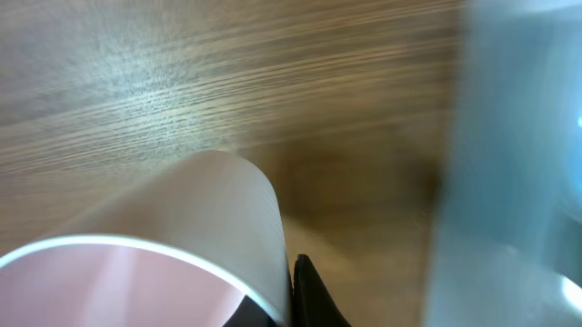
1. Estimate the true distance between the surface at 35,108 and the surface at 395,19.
9.1 inches
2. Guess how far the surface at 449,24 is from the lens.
6.5 inches
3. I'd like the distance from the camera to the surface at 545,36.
6.5 inches
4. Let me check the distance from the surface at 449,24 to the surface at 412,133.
2.6 inches
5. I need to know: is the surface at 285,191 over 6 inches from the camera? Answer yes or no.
yes
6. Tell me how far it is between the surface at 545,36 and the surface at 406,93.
3.2 inches
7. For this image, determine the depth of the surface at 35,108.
7.5 inches
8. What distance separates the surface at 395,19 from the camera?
6.6 inches
